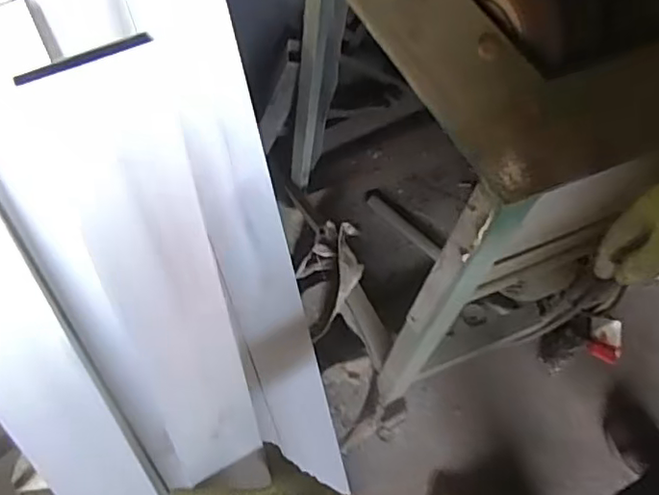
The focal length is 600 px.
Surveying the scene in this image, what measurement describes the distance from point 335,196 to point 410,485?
64.1cm

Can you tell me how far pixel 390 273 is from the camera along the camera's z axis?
53.78 inches

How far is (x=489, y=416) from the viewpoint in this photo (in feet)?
4.247

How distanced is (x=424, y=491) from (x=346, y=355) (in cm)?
29.2

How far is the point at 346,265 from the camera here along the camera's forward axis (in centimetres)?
123.4

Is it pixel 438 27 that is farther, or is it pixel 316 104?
pixel 316 104

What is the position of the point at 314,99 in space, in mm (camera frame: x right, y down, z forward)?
(-37, -277, 1127)

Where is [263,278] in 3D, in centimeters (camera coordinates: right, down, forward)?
(-7.7, 3.4, 64.9)

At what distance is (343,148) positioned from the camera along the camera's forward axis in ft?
5.081

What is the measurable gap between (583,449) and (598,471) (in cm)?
4.6

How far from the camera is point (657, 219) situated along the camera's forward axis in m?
0.587

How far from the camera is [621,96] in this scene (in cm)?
75.9

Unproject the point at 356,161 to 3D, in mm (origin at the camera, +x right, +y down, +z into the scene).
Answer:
(55, -219, 1550)

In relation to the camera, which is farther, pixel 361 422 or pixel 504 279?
pixel 361 422

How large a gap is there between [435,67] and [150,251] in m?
0.491

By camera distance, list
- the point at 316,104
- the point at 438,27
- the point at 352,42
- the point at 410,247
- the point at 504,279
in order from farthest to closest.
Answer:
the point at 352,42
the point at 410,247
the point at 316,104
the point at 504,279
the point at 438,27

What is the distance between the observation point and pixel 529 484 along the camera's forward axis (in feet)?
4.058

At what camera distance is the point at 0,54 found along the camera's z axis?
38.4cm

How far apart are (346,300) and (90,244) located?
0.854 metres

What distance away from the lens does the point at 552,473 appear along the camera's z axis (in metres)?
1.254

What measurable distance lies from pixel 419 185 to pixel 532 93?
0.787m

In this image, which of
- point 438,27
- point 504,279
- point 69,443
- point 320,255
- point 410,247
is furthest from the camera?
point 410,247

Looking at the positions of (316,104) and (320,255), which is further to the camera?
(320,255)
